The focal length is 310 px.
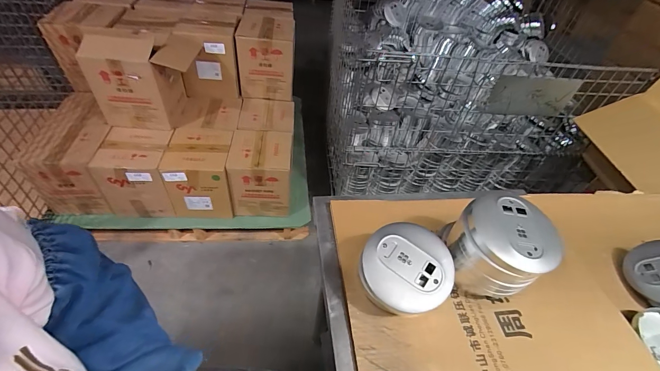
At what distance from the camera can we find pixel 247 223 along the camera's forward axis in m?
1.249

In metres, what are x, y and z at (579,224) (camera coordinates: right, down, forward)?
(0.546, 0.086, 0.684)

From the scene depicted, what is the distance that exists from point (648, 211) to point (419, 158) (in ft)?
2.197

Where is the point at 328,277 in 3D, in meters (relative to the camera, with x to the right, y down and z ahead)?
(-0.003, 0.152, 0.518)

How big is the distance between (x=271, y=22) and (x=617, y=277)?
53.05 inches

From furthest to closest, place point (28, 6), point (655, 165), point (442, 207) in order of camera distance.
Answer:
point (28, 6), point (655, 165), point (442, 207)

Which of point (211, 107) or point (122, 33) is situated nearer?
point (122, 33)

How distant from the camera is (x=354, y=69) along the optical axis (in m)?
1.462

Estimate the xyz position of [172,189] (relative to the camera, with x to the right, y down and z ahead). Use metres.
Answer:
(-0.561, 0.016, 1.111)

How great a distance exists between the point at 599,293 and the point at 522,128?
90.5 centimetres

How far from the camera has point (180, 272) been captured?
1.208 metres

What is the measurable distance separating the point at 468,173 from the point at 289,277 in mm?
838

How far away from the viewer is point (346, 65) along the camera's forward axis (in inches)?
58.00

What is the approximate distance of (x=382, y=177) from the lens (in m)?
1.268

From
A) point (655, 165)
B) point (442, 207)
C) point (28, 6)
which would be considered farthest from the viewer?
point (28, 6)

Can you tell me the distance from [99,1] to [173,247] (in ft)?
3.346

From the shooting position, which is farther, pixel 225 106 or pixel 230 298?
pixel 225 106

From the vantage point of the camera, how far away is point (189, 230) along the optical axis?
48.81 inches

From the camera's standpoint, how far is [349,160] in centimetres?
124.6

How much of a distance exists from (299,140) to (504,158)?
916 mm

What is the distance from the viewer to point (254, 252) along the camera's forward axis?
1.270 m

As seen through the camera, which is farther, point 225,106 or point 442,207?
point 225,106

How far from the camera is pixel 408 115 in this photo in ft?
4.246
